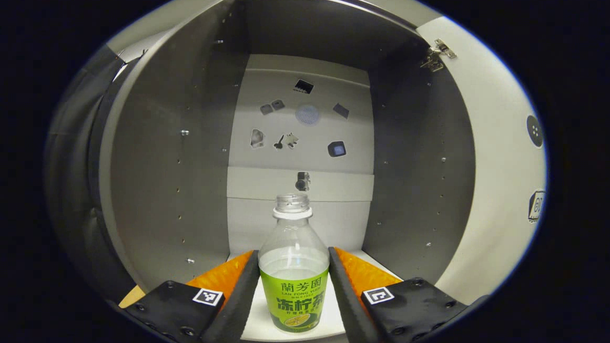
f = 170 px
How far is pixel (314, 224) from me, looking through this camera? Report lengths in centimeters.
about 36.7 cm
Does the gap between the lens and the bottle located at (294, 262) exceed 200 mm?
no
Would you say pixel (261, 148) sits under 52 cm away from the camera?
yes
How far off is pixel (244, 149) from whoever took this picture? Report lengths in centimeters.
about 35.6 cm
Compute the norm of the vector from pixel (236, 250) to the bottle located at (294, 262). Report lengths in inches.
about 12.5 in
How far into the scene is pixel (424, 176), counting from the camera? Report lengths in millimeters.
about 242 mm
